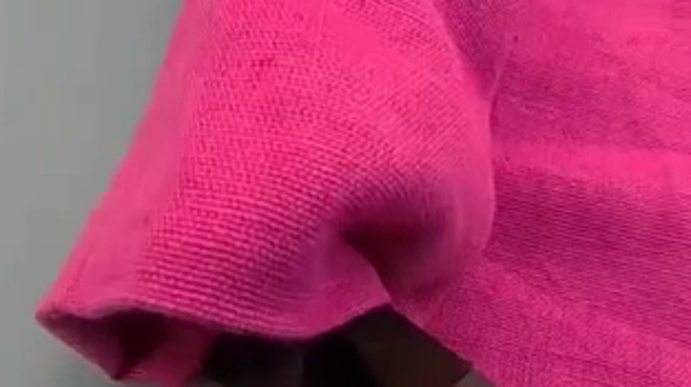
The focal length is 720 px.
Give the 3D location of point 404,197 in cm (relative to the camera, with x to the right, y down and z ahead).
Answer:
(0.7, 0.1, 9.0)

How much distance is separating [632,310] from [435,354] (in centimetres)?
6.4

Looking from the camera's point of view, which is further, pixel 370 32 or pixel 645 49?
pixel 645 49

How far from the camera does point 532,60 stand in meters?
0.150

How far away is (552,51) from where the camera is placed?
0.151 meters

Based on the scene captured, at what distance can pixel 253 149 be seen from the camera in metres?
0.083

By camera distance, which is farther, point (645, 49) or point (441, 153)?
point (645, 49)

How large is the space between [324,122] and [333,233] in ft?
0.044

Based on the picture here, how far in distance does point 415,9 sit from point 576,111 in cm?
5.6

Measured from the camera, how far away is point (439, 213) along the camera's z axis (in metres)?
0.097

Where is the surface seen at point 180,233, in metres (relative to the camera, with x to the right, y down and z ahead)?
(-0.019, 0.004, 0.078)

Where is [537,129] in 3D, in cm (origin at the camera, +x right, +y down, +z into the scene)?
(3.6, -1.2, 14.3)

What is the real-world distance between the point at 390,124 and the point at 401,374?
0.103 ft

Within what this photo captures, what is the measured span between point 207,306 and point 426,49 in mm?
48

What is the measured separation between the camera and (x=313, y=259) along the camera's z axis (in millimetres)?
84

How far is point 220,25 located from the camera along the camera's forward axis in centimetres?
9.3

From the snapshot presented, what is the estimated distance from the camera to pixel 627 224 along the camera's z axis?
0.135m

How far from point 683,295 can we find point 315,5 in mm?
83

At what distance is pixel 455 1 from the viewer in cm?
12.0

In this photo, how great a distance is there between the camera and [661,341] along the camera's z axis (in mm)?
129

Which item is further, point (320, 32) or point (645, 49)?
point (645, 49)
